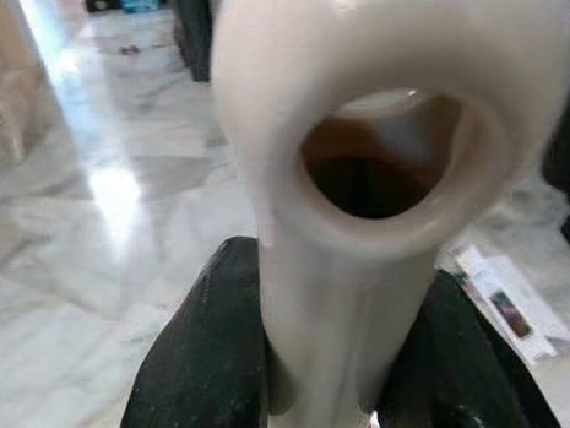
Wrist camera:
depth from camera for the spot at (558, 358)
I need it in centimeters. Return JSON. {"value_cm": 93.9}
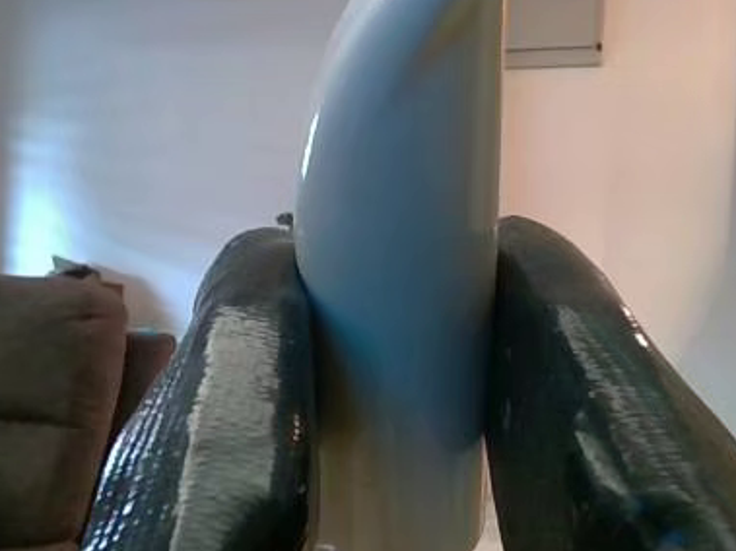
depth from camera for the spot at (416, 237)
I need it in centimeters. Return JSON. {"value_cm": 7.5}
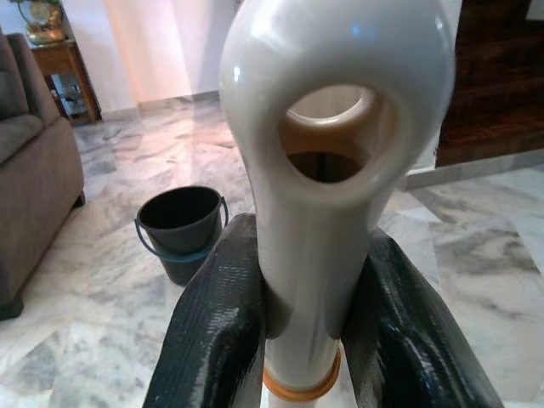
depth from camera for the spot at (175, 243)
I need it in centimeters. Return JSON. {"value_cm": 103.6}
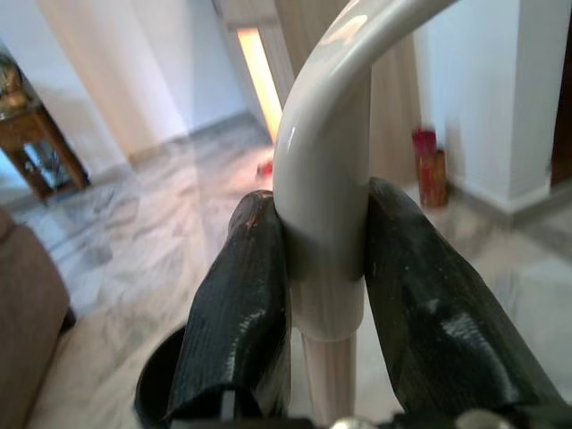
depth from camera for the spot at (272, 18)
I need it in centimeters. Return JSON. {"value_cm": 115.1}
